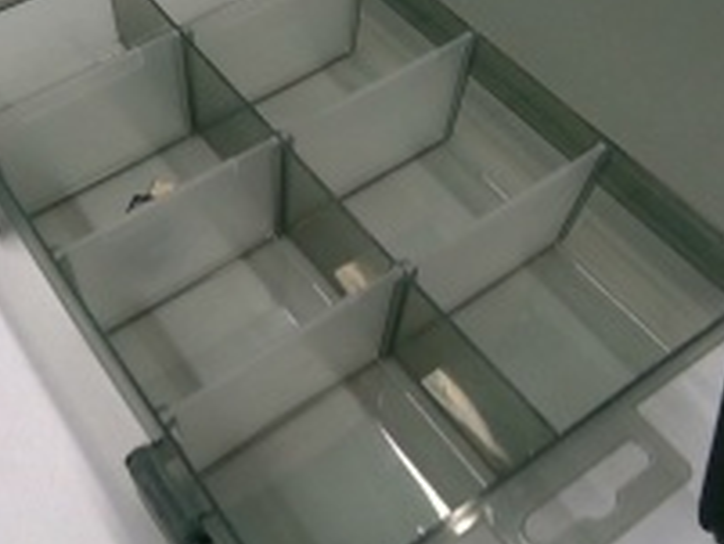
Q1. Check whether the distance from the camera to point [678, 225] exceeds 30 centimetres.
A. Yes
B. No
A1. B.

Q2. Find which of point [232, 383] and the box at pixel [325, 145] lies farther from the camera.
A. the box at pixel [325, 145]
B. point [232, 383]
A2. A.

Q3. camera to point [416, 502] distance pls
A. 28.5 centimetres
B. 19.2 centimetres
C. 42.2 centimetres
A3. B.

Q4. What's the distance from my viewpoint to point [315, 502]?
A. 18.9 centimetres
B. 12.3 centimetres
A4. A.

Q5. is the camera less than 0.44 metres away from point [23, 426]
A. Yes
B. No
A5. A.

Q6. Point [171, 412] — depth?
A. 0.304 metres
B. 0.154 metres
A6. B.

